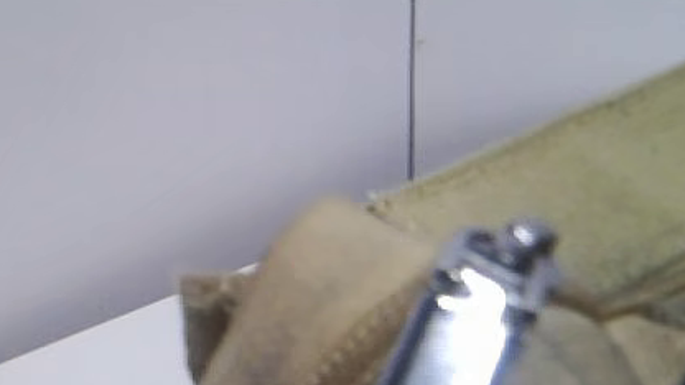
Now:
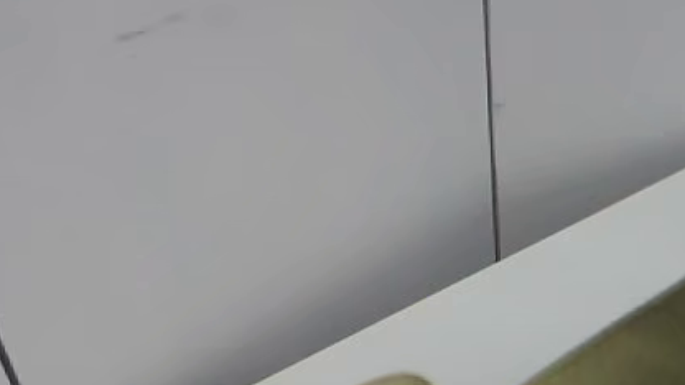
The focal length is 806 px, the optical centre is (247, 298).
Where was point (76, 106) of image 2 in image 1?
out of view
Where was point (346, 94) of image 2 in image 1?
[267, 1]
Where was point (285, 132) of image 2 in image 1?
[200, 33]
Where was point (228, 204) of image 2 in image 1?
[133, 105]
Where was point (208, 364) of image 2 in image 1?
[101, 281]
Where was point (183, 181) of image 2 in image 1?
[85, 71]
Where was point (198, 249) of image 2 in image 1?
[98, 151]
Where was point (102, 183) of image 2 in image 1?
out of view
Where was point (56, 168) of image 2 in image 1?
out of view
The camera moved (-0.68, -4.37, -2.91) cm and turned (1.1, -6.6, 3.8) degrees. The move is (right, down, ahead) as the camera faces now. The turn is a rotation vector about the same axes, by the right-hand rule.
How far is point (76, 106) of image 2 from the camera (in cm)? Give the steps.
In image 1: out of view, so can't triangulate
Depth ≈ 45.7 cm
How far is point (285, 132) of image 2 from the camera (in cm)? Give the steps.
In image 1: (200, 33)
Lens distortion: small
Without the rotation = (200, 33) rotated by (-1.1, 6.6, -3.8) degrees = (276, 51)
Shift in y = 51 - 132 = -81 px
Pixels from centre = 51 - 298 = -247 px
Depth = (focal length * move down - pixels from centre * move ahead) / shift = (806 * (-4.37) - (-247) * (-2.91)) / (-81) = (-3522.22 - 718.77) / (-81) = -4240.99 / (-81) = 52.4 cm
